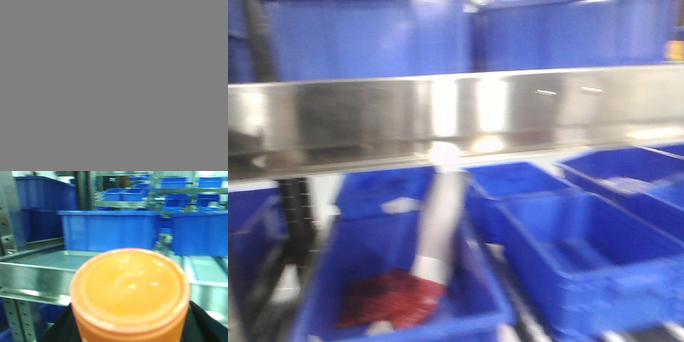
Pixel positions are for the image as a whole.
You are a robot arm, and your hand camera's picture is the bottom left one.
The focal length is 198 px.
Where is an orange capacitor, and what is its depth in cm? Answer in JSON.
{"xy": [129, 292], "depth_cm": 7.8}
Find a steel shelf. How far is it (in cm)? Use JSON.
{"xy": [36, 277], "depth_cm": 51.1}
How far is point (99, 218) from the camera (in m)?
0.71
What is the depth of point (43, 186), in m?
0.93
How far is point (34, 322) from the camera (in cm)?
78.2
